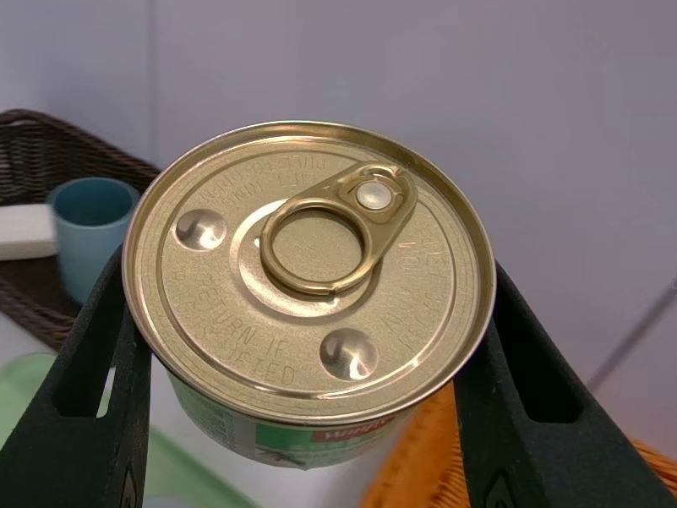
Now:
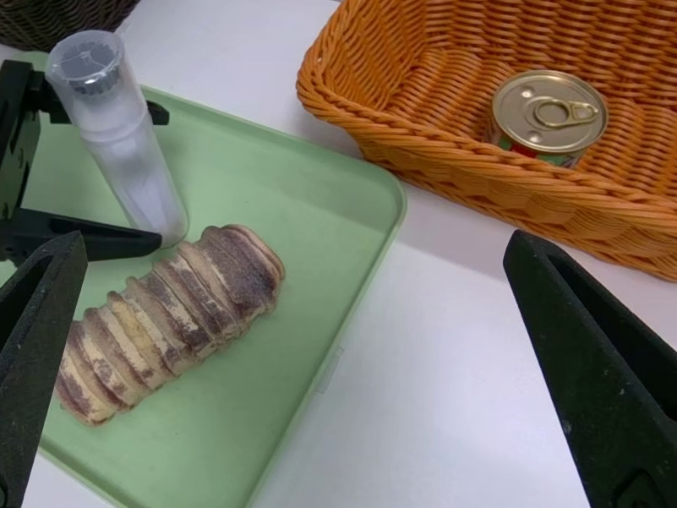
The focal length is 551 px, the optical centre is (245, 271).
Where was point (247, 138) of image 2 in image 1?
out of view
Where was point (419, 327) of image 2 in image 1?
out of view
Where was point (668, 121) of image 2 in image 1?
out of view
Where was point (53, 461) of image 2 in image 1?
out of view
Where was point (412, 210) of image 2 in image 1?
out of view
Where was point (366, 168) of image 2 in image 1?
out of view
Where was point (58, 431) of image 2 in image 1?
out of view
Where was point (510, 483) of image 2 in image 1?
out of view
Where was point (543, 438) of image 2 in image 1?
out of view
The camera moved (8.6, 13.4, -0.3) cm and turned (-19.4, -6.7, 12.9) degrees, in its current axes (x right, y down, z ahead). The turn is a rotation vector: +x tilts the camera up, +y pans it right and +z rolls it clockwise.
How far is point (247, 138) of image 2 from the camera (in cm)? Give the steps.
Match in image 1: out of view, so can't triangulate
Estimated depth ≈ 42.0 cm
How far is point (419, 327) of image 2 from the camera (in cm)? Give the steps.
Match in image 1: out of view, so can't triangulate
Estimated depth ≈ 33.3 cm
